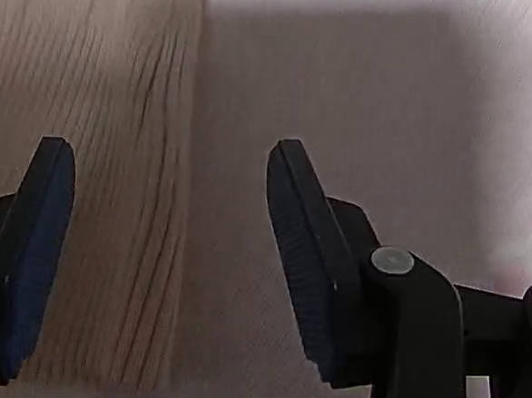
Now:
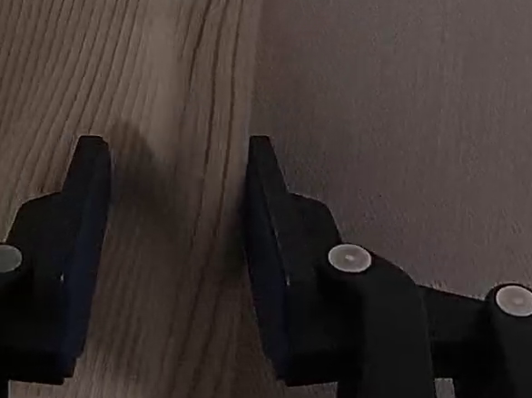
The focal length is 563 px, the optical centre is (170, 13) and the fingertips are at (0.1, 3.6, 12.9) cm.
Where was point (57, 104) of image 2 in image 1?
[27, 120]
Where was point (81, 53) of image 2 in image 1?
[43, 83]
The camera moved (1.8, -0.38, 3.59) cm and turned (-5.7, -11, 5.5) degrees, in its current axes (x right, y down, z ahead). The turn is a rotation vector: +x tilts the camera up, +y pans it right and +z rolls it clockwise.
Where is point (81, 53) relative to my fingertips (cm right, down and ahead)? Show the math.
In image 1: (43, 83)
Lens distortion: small
With the camera's turn undone = (43, 83) rotated by (5.7, 11, -5.5) degrees = (158, 32)
Shift in x = 158 - 81 = 77 px
Pixels from centre = 158 - 170 = -12 px
Depth = (focal length * move right - pixels from centre * move ahead) / shift = (563 * 1.8 - (-12) * 3.59) / 77 = (1013.4 - (-43.08)) / 77 = 1056.48 / 77 = 13.7 cm
Right of the camera = (x - centre x) * depth / focal length = (81 - 170) * 13.7 / 563 = -2.2 cm
Down from the camera = (y - centre y) * depth / focal length = (53 - 13) * 13.7 / 563 = 1.0 cm
From the fingertips = (right, down, depth) - fingertips = (-2.2, 1.0, 13.7) - (0.1, 3.6, 12.9) = (-2.3, -2.6, 0.8) cm
If I closed now, would that point be between the fingertips? no
